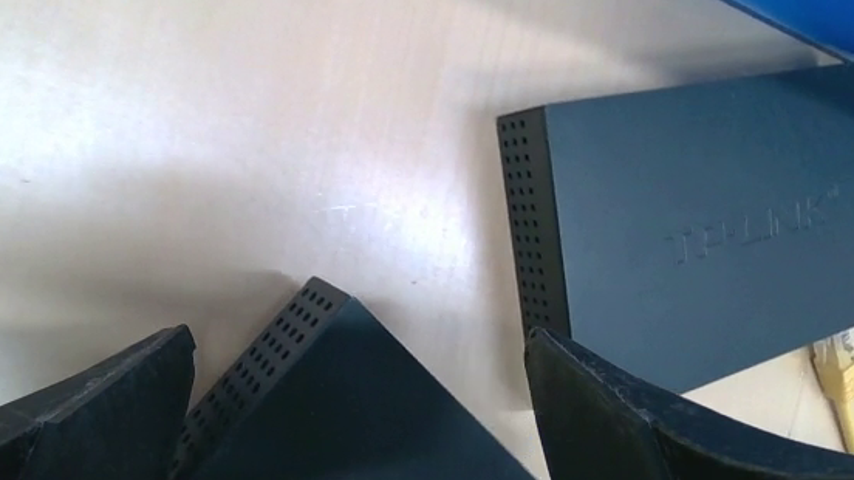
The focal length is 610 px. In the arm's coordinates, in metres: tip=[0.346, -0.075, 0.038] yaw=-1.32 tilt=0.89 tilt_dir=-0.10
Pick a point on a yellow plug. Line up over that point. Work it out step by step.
Yellow plug: pixel (836, 363)
Where the gripper would land: (361, 340)
Offset right in the picture ≈ 0.230 m
Offset up in the picture ≈ -0.032 m
Picture right, in the arm's axes = (cos(yaw), sin(yaw)) = (cos(-1.32), sin(-1.32)) = (0.248, -0.969)
Picture up, in the arm's axes = (-sin(yaw), cos(yaw)) = (0.969, 0.248)
Move = offset right × picture right + offset up × picture up = 0.230 × (0.248, -0.969) + (-0.032) × (0.969, 0.248) = (0.026, -0.231) m
Goal = tip + move = (0.346, -0.075) + (0.026, -0.231) = (0.372, -0.306) m
Distance to move = √(0.026² + (-0.231)²) = 0.232 m
Lined up to begin with (within 0.02 m)? 0.232 ≥ 0.02, so no
